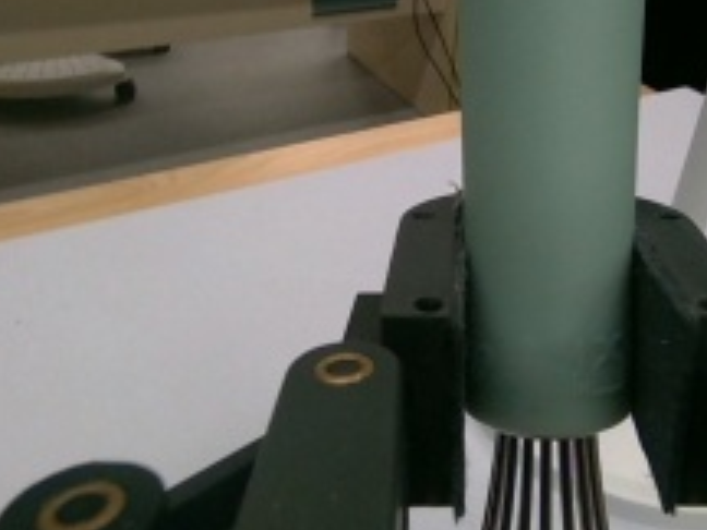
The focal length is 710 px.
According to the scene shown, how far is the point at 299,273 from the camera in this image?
42.9cm

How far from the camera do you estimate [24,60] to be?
136.9 cm

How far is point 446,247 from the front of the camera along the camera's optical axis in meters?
0.09

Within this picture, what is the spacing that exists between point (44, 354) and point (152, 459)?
0.299 feet

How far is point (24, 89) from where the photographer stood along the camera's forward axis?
5.838ft

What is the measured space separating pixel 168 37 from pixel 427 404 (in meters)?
1.48

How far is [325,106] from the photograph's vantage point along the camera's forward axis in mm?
1932

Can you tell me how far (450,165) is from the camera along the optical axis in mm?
530

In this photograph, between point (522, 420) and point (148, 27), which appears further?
point (148, 27)

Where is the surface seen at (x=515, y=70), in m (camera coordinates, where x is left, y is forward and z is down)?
(-0.019, 0.080, -0.023)

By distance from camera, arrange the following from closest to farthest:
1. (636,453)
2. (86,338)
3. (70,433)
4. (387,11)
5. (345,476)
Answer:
(345,476) → (636,453) → (70,433) → (86,338) → (387,11)

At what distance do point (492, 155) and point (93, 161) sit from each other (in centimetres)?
173.4

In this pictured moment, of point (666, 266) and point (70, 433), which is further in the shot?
point (70, 433)

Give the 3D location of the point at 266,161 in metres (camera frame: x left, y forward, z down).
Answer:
(0.064, 0.555, -0.079)

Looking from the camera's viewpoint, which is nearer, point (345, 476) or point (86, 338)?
point (345, 476)

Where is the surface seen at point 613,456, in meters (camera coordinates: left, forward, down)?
(-0.118, 0.312, 0.087)

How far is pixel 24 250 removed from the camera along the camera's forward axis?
1.459ft

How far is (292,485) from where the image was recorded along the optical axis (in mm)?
58

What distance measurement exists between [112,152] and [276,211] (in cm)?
135.9

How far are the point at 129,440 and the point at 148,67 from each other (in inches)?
75.55

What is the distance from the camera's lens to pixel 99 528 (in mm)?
60

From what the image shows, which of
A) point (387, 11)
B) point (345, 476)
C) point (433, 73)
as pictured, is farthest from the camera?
point (433, 73)

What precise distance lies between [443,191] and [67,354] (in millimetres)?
256
